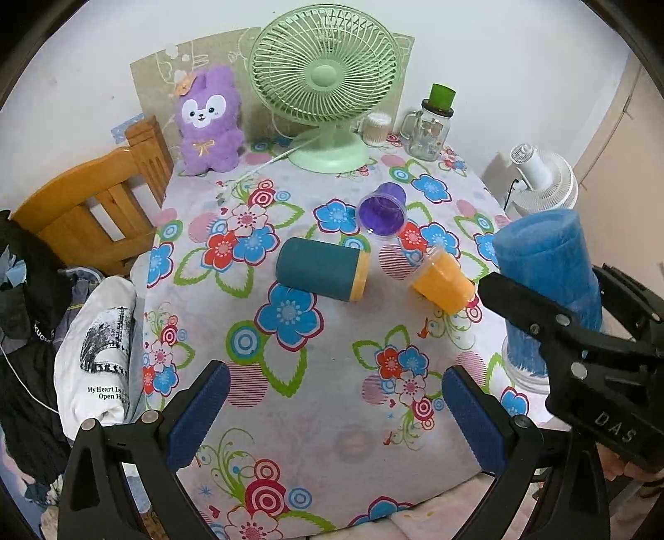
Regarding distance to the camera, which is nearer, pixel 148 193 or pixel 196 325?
pixel 196 325

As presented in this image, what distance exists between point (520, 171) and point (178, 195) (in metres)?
0.938

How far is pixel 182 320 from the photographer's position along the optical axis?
0.302 metres

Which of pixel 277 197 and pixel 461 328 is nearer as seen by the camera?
pixel 461 328

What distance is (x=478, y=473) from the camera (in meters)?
0.231

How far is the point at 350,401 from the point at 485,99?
83.4 cm

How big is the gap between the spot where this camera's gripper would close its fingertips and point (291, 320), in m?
0.194

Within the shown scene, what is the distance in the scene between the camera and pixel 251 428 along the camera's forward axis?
0.821 feet

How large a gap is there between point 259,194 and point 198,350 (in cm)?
28.4

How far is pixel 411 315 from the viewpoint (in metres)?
0.333

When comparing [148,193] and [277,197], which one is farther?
[148,193]

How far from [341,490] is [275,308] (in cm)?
24.1

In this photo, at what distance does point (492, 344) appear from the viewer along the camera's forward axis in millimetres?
318

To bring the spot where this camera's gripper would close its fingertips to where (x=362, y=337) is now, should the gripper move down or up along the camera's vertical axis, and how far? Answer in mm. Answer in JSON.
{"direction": "down", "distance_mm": 25}

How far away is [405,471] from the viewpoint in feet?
0.776

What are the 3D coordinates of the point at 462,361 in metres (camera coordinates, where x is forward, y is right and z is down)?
(0.305, 0.174, 0.097)

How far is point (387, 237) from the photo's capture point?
392mm

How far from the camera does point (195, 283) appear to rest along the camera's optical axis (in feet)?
1.082

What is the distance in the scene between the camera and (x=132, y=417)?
322 millimetres

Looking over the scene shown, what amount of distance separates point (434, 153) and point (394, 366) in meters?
0.475

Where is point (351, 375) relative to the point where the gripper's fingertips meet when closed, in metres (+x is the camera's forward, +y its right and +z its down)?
(0.161, 0.021, 0.067)

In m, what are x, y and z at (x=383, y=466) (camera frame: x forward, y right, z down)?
(0.239, 0.057, 0.204)

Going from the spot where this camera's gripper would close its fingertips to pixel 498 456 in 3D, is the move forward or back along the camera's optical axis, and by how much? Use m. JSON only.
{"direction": "back", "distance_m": 0.075}

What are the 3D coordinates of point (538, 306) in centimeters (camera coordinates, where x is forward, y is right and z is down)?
(8.2, 8.6, 0.7)

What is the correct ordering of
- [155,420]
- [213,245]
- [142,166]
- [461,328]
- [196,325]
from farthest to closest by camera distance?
[142,166] > [213,245] > [461,328] > [196,325] > [155,420]

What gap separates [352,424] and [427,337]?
5.80 inches

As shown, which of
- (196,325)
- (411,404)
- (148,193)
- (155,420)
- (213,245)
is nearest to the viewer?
(155,420)
